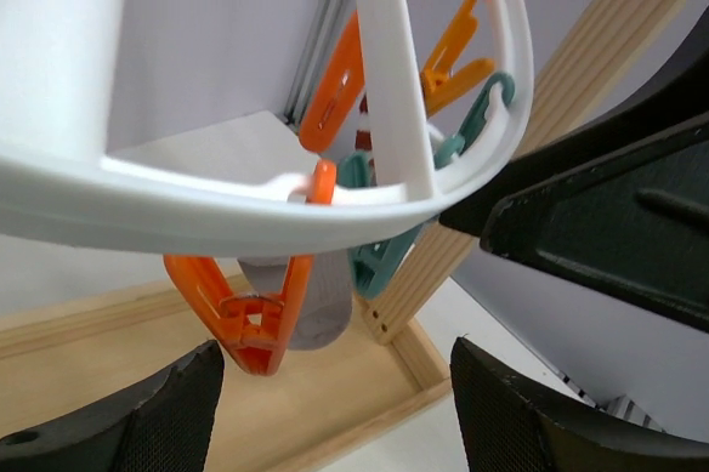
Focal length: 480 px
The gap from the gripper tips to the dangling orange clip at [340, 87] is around 4.2 in.
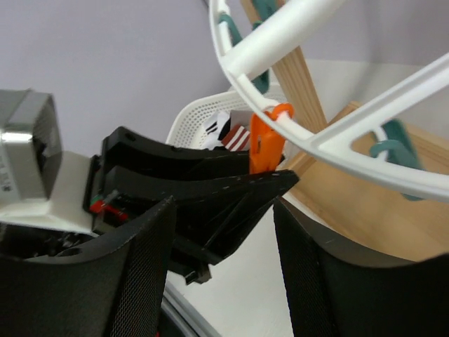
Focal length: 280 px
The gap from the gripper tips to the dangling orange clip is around 2.0 in.
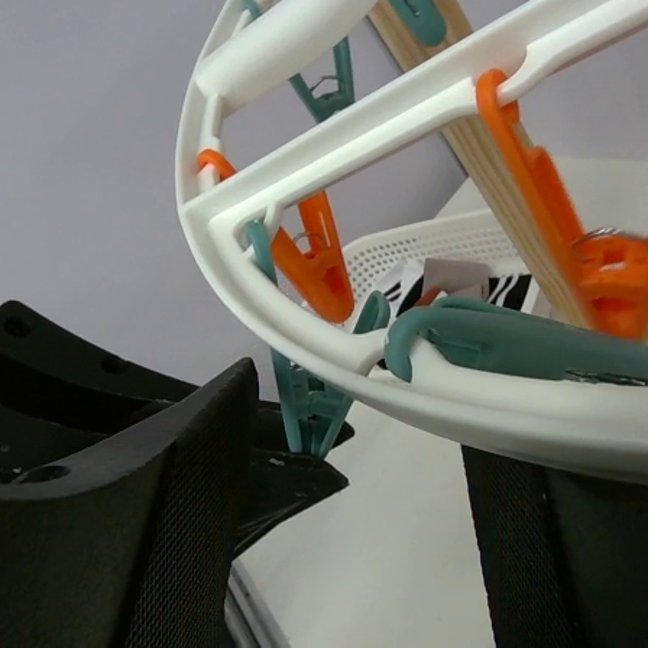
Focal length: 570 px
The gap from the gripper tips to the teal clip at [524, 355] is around 2.3 in.
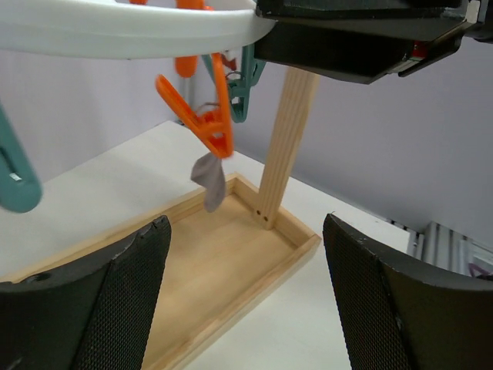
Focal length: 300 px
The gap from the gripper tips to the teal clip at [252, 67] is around 3.9 in.
